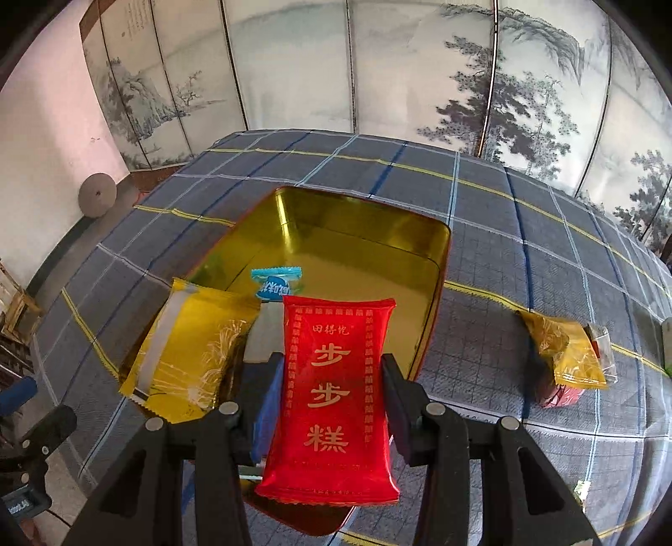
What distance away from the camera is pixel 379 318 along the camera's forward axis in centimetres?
12.6

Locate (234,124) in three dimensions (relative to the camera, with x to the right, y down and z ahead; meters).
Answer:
(-0.458, -0.791, 0.981)

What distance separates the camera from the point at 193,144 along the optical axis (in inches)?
45.48

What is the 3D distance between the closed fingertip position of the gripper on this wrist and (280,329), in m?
0.048

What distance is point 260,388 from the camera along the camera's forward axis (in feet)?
0.294

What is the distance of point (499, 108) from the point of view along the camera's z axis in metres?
0.553

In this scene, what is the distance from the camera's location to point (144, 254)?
28.5cm

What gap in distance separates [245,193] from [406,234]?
0.241 m

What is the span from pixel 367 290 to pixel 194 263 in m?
0.192

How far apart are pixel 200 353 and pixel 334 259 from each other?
0.152 meters

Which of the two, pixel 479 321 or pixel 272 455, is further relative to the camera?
pixel 479 321

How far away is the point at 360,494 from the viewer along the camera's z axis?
8.2 centimetres

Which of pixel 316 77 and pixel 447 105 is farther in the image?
pixel 316 77

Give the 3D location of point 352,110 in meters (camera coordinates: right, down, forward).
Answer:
(0.084, -0.696, 0.821)

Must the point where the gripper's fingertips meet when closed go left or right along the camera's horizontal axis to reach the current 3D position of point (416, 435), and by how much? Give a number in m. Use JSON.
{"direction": "right", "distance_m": 0.025}

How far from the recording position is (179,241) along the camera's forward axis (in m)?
0.290

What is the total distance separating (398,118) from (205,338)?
3.193 feet

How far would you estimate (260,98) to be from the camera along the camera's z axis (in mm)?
844

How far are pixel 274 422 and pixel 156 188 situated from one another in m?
0.536

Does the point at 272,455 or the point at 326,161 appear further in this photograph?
the point at 326,161

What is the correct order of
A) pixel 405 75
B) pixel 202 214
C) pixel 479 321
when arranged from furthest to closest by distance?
pixel 405 75 → pixel 202 214 → pixel 479 321

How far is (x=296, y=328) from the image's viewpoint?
0.126 meters

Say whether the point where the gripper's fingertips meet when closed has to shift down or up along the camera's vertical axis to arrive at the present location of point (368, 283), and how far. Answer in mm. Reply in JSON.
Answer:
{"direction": "up", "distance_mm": 43}

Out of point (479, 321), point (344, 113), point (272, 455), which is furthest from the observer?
point (344, 113)

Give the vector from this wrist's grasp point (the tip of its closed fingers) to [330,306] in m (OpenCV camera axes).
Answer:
(-0.001, -0.028, 0.003)

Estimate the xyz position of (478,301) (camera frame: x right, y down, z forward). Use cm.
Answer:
(13.3, 1.0, 20.6)

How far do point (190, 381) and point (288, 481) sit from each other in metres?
0.088
